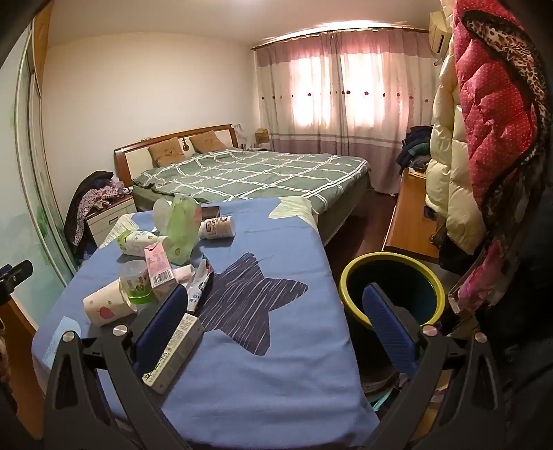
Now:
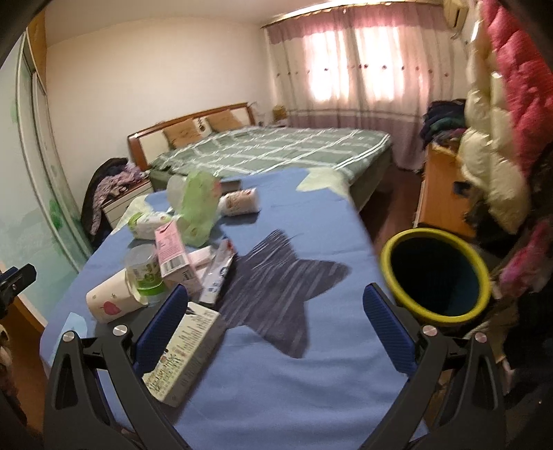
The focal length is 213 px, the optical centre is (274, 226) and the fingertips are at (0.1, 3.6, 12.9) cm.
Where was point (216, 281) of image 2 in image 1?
[195, 293]
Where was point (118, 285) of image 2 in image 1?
[113, 292]
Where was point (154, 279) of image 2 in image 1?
[144, 290]
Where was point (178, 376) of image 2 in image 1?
[165, 366]
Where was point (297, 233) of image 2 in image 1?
[266, 256]
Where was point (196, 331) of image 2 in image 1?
[179, 331]
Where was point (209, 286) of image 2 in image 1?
[190, 297]
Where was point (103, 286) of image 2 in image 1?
[99, 293]
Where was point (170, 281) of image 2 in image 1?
[158, 292]
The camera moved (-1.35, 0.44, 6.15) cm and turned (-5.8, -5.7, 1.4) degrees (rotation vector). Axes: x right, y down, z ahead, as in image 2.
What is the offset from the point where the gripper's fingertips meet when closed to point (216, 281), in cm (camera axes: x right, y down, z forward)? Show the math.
Same point in image 1: (195, 293)
Lens distortion: too large to triangulate
Estimated depth ≈ 26.2 cm
Right of the camera ≈ -7.6 cm
Down from the camera ≈ 7.1 cm
Offset = (right, down, depth) − fingertips = (-7.6, 7.1, 26.2) − (0.1, 3.6, 12.9) = (-7.7, 3.5, 13.3) cm
Would the fingertips close on that exact spot? no
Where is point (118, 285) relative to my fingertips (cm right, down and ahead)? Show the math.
Same point in image 1: (113, 292)
Lens distortion: too large to triangulate
Estimated depth ≈ 22.3 cm
Right of the camera ≈ -21.2 cm
Down from the camera ≈ 7.9 cm
Offset = (right, down, depth) − fingertips = (-21.2, 7.9, 22.3) − (0.1, 3.6, 12.9) = (-21.3, 4.3, 9.4) cm
Would the fingertips close on that exact spot? no
